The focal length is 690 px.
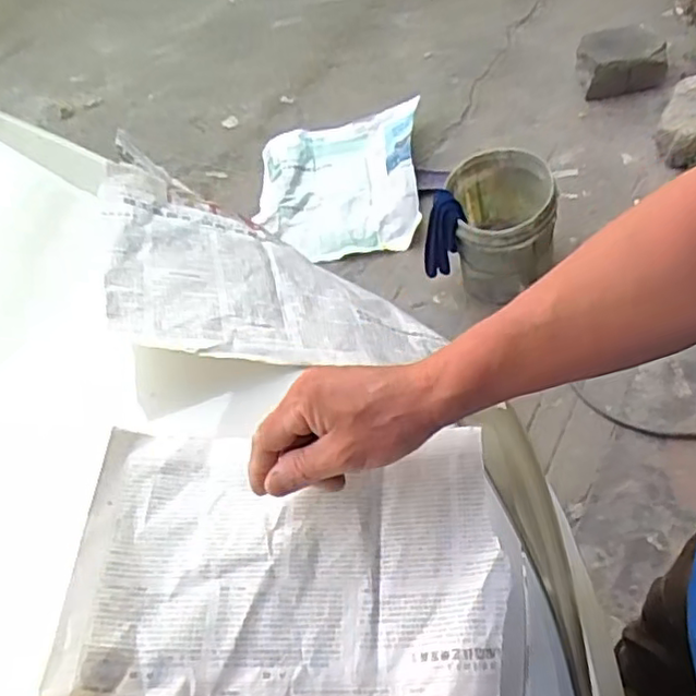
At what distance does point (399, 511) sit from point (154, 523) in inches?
6.53

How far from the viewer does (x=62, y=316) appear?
877 millimetres

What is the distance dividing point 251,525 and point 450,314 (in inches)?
51.61

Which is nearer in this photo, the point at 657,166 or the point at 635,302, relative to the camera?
the point at 635,302

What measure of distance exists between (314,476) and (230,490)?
0.10m

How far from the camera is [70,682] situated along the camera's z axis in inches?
16.29

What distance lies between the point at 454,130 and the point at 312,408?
6.401 ft

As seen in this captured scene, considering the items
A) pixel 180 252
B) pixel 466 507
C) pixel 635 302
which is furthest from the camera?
pixel 180 252

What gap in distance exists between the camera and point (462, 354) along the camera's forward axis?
40.1 cm

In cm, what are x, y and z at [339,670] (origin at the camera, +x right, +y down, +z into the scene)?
(-0.4, 20.7, 43.4)

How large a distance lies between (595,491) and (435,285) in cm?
67.0

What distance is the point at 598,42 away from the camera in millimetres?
2226

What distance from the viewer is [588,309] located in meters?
0.39

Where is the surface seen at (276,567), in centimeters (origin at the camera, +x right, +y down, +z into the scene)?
(-4.6, 14.8, 46.4)

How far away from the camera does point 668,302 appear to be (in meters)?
0.38

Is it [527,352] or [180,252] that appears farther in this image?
[180,252]

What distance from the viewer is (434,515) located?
47.1 centimetres

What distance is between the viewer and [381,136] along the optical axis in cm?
208.4

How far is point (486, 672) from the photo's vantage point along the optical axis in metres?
0.41

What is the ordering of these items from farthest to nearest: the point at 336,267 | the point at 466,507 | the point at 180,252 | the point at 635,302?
1. the point at 336,267
2. the point at 180,252
3. the point at 466,507
4. the point at 635,302

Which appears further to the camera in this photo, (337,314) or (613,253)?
(337,314)

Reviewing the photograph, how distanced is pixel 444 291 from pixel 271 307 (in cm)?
118.2

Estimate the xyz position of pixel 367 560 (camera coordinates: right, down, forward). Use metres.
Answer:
(0.014, 0.145, 0.465)
